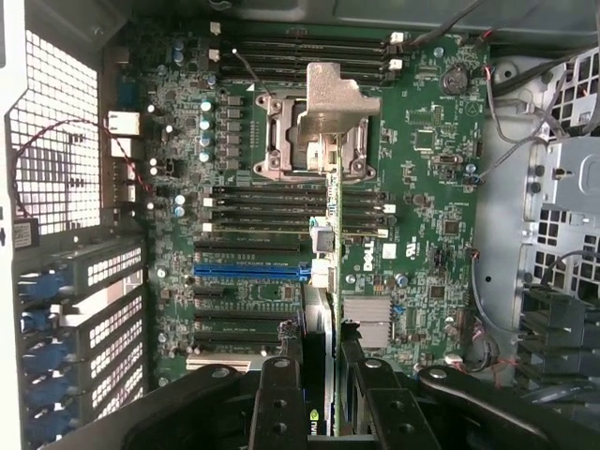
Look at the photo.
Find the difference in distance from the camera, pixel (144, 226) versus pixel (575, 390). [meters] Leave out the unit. 0.067
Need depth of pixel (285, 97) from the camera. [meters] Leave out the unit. 0.304
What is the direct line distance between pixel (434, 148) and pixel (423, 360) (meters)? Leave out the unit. 0.189
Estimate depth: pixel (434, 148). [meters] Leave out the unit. 0.314
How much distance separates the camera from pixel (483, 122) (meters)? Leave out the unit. 0.313
